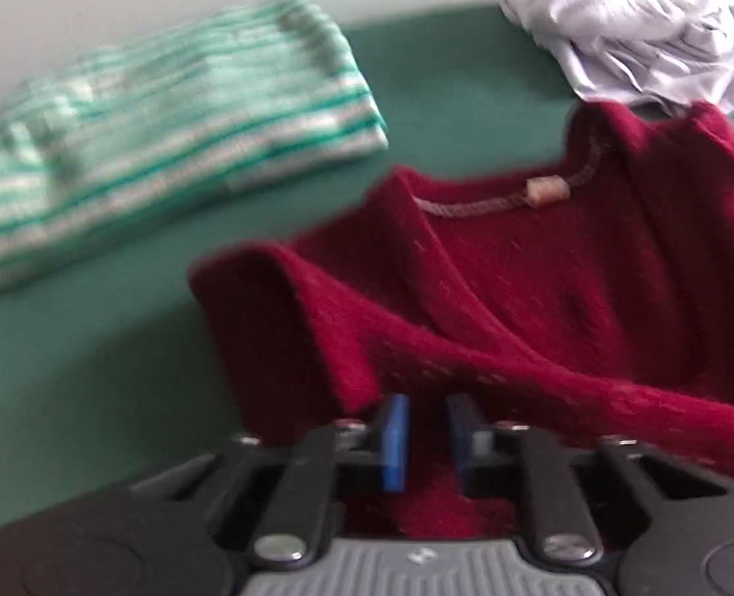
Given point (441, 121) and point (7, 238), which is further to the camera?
point (441, 121)

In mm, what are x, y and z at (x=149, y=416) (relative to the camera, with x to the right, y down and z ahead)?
(-92, 49, 189)

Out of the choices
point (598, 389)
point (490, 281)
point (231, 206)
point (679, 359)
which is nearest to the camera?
point (598, 389)

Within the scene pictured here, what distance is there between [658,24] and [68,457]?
1.553ft

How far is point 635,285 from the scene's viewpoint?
0.633ft

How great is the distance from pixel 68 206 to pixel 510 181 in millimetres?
237

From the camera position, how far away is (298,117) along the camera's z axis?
253 millimetres

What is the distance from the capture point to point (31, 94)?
26.7 cm

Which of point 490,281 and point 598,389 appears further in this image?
point 490,281

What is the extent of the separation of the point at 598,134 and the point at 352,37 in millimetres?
252

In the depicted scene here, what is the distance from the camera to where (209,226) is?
0.254 meters

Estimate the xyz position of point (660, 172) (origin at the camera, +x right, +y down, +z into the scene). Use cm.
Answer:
(14.8, -6.5, 21.5)

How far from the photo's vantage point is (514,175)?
244mm

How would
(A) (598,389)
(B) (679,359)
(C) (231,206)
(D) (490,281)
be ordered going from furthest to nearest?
1. (C) (231,206)
2. (D) (490,281)
3. (B) (679,359)
4. (A) (598,389)

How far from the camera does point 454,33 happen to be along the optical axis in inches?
15.05

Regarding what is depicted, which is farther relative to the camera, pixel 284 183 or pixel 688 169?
pixel 284 183

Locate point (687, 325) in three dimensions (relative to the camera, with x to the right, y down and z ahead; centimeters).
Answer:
(13.2, 1.2, 17.5)

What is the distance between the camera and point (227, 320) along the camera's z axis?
184 millimetres

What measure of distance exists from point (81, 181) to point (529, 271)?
235 mm

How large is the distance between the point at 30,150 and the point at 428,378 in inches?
10.45

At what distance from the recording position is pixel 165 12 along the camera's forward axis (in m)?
0.353

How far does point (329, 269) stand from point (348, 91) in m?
0.115

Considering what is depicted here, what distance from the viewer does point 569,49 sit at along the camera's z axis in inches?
12.43
